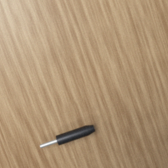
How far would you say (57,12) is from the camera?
11.36 inches

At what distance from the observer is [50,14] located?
0.946 ft

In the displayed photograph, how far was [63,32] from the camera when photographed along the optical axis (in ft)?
0.96

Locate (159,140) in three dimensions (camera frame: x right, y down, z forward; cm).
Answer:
(7.5, 5.6, 31.0)

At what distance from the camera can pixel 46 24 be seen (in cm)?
29.0

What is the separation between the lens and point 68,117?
303 mm

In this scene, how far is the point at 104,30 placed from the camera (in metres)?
0.29

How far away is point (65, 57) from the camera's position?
295 mm

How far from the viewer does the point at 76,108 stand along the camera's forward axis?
302 mm

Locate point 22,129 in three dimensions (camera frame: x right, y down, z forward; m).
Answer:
(-0.061, 0.045, 0.302)

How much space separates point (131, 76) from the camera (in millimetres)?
300
